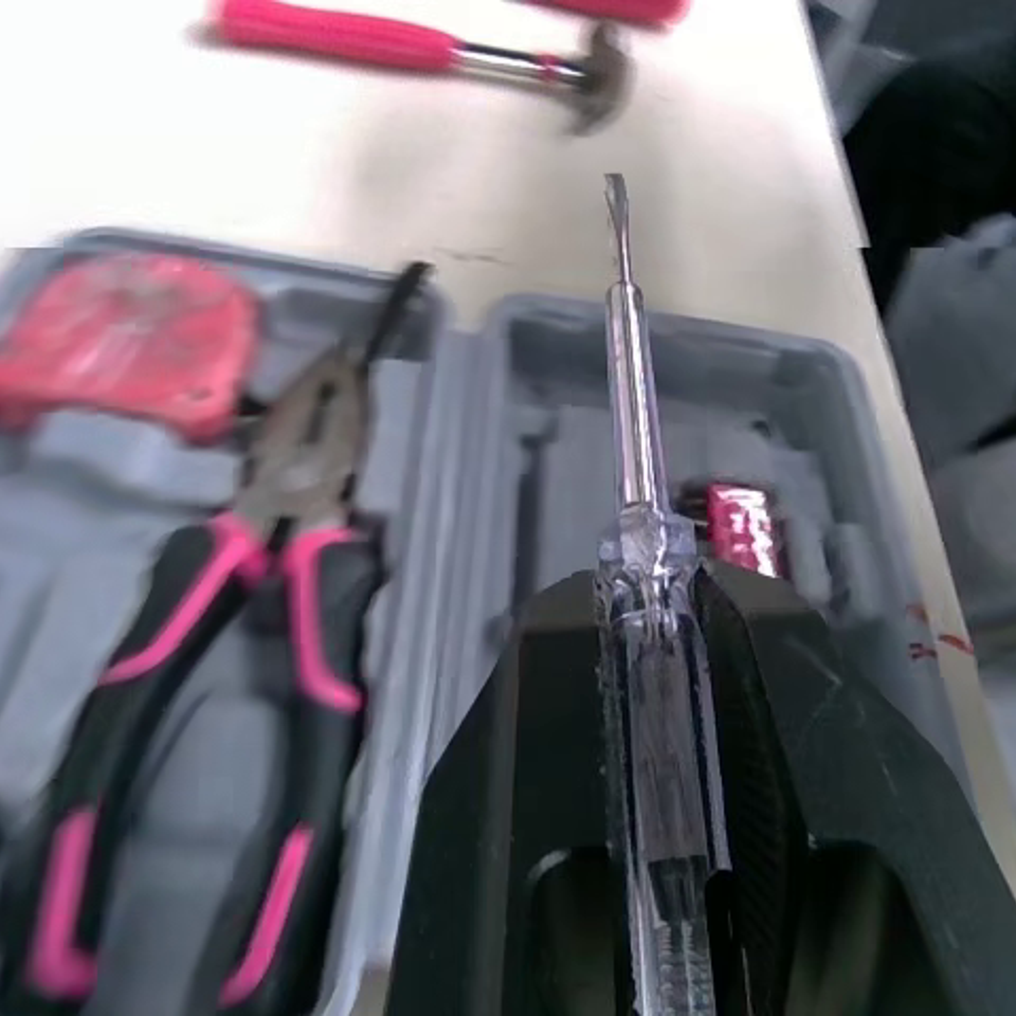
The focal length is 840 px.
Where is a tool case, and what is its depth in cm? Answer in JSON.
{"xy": [24, 555], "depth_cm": 18.7}
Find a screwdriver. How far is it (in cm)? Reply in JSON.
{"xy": [678, 763], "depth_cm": 7.7}
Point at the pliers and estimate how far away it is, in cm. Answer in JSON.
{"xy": [216, 566], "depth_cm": 17.7}
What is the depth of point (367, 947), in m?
0.146
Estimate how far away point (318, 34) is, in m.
0.340
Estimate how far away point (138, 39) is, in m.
0.328
